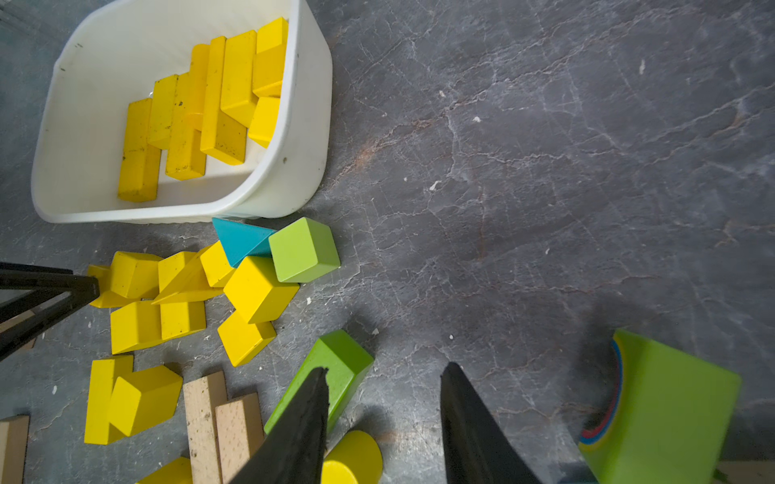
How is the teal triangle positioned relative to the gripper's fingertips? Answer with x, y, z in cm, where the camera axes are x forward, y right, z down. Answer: (8.7, -9.2, -4.7)
